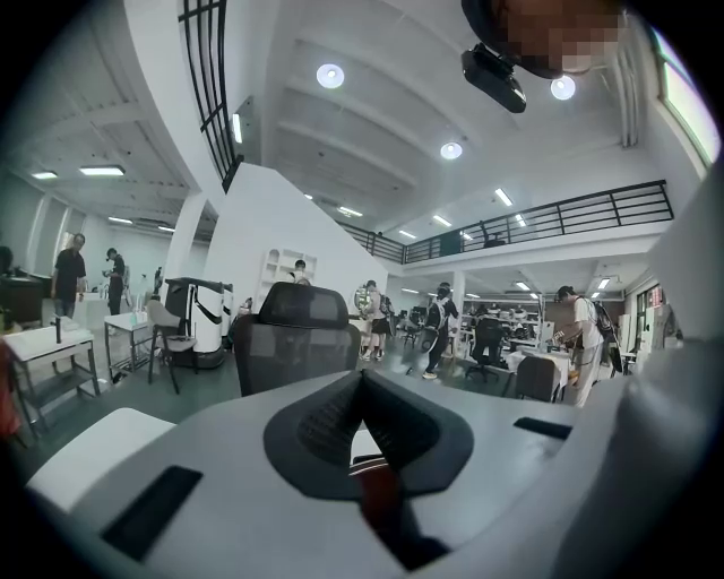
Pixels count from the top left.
Tell me whether pixel (398, 205) is closer to the camera than pixel (259, 295).
no
How far is it from pixel (360, 201) over to pixel (404, 152)? Round it.
3.2 m
Range to pixel (404, 152)? Round it.
4.9 m
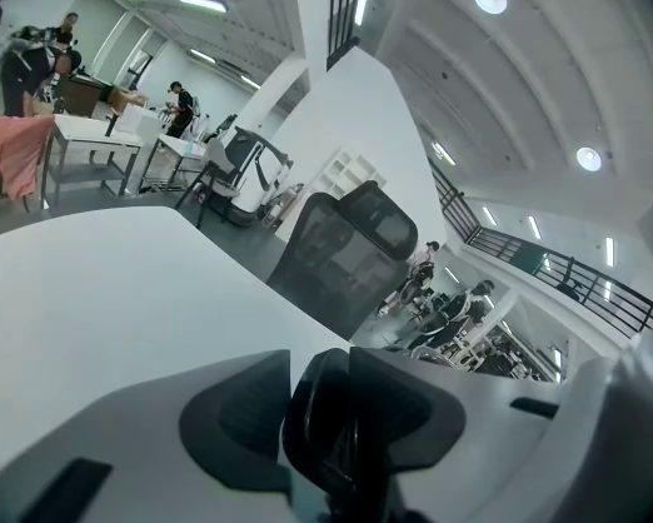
Tell me whether pixel (389, 94) is closer to the camera than pixel (238, 210).
no
How far is it from pixel (234, 187) over to pixel (204, 348)? Round it.
2.2 m
Range to pixel (204, 348)? Round it.
0.2 m
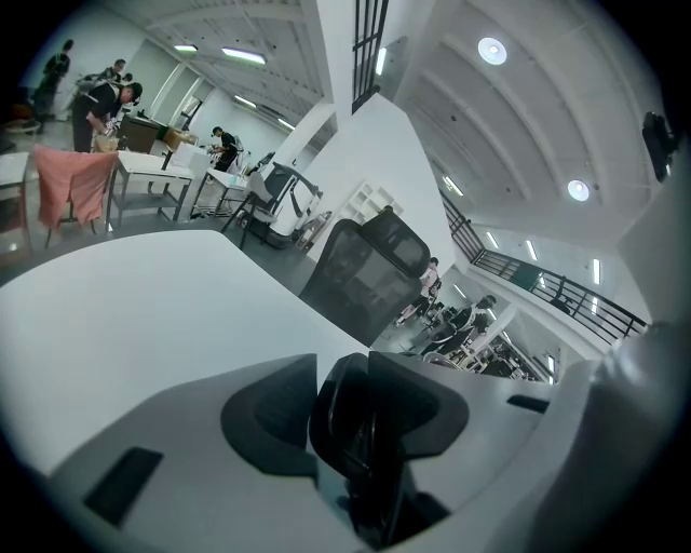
Tell me whether pixel (408, 375) is closer to the camera than pixel (396, 174).
yes
How far is it from pixel (308, 269) over to pixel (396, 174)? Round it.
2.7 m
Range to pixel (308, 269)? Round it.
2.6 m
